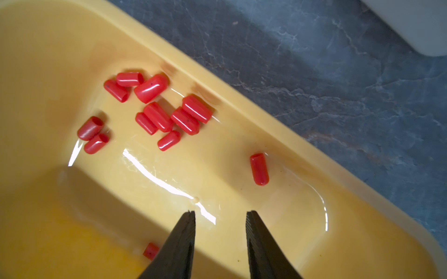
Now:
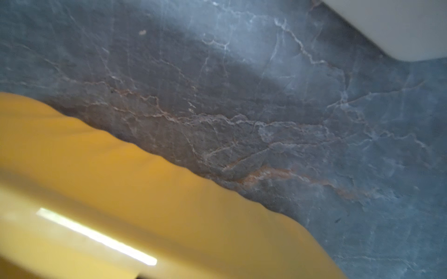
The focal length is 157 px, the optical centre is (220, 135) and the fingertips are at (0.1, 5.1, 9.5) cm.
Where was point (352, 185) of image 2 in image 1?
[380, 151]
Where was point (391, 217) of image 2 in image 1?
[409, 181]
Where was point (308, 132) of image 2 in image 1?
[349, 106]
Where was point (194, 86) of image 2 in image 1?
[268, 65]
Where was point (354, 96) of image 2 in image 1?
[387, 81]
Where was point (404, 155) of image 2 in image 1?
[423, 131]
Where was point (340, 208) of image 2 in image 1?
[369, 169]
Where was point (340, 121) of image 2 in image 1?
[374, 99]
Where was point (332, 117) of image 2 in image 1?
[368, 95]
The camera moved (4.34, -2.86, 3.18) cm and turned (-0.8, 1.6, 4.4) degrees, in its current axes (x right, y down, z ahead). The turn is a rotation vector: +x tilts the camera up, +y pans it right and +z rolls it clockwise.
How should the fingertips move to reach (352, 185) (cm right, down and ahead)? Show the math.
Same point in image 1: (380, 151)
Lens distortion: small
Corrected for the turn = (380, 151) rotated by (0.8, -1.6, -4.4) degrees = (372, 137)
Shift in y = 137 - 185 = -48 px
Pixels from centre = 137 - 135 = 2 px
Depth = (focal length * move down - pixels from centre * move ahead) / shift = (157 * (-2.86) - 2 * 3.18) / (-48) = (-449.02 - 6.36) / (-48) = -455.38 / (-48) = 9.5 cm
Right of the camera ≈ 8.0 cm
Down from the camera ≈ 2.8 cm
Offset = (right, down, depth) - fingertips = (8.0, 2.8, 9.5) - (0.1, 5.1, 9.5) = (7.9, -2.3, 0.0) cm
If I closed now, would that point be between the fingertips? no
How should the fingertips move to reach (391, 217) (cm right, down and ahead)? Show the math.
Same point in image 1: (409, 181)
Lens distortion: small
Corrected for the turn = (409, 181) rotated by (0.8, -1.6, -4.4) degrees = (401, 163)
Shift in y = 163 - 217 = -54 px
Pixels from centre = 163 - 135 = 28 px
Depth = (focal length * move down - pixels from centre * move ahead) / shift = (157 * (-2.86) - 28 * 3.18) / (-54) = (-449.02 - 89.04) / (-54) = -538.06 / (-54) = 10.0 cm
Right of the camera ≈ 11.0 cm
Down from the camera ≈ 4.9 cm
Offset = (right, down, depth) - fingertips = (11.0, 4.9, 10.0) - (0.1, 5.1, 9.5) = (10.9, -0.2, 0.5) cm
If I closed now, would that point be between the fingertips? no
